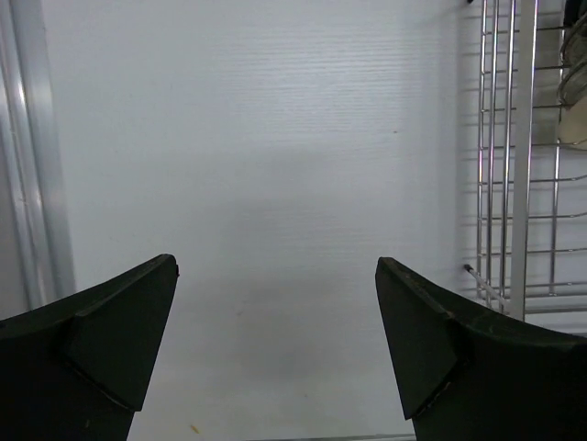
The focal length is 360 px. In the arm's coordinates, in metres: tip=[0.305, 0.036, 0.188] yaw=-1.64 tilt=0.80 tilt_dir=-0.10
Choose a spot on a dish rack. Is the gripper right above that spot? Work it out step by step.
Dish rack: at (516, 195)
Going straight down, the gripper lands at: (277, 224)
Error right in the picture ~ 0.147 m
Error up in the picture ~ 0.027 m
Picture right, in the arm's axes = (cos(yaw), sin(yaw)) = (cos(-1.64), sin(-1.64)) = (-0.069, -0.998)
Picture up, in the arm's axes = (-sin(yaw), cos(yaw)) = (0.998, -0.069)
Move = error right * picture right + error up * picture up = 0.147 * (-0.069, -0.998) + 0.027 * (0.998, -0.069) = (0.017, -0.149) m
New position = tip + move = (0.305, 0.036) + (0.017, -0.149) = (0.322, -0.113) m
Distance to move = sqrt(0.017**2 + (-0.149)**2) = 0.150 m
Lined up (within 0.02 m)? 0.150 >= 0.02, so no
